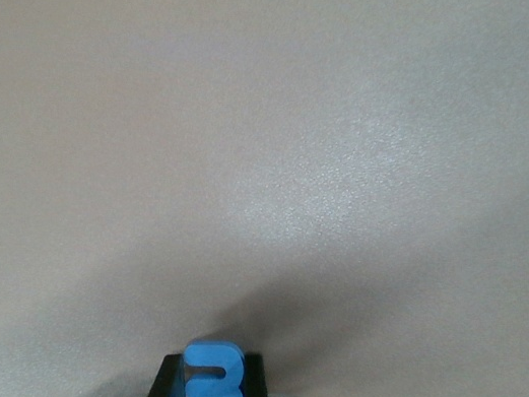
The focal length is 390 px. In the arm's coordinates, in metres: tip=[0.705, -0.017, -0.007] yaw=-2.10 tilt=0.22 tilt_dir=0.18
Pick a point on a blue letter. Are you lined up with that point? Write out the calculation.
Blue letter: pixel (213, 389)
Spot straight below the gripper: (212, 376)
Gap right in the picture ≈ 0.004 m
Gap up in the picture ≈ 0.001 m
Picture right, in the arm's axes = (cos(yaw), sin(yaw)) = (cos(-2.10), sin(-2.10)) = (-0.505, -0.863)
Picture up, in the arm's axes = (-sin(yaw), cos(yaw)) = (0.863, -0.505)
Move = gap right · picture right + gap up · picture up = 0.004 · (-0.505, -0.863) + 0.001 · (0.863, -0.505) = (-0.001, -0.004) m
New position = tip + move = (0.705, -0.017) + (-0.001, -0.004) = (0.704, -0.021) m
Length of the move = √((-0.001)² + (-0.004)²) = 0.004 m
Lined up (within 0.02 m)? 0.004 < 0.02, so yes
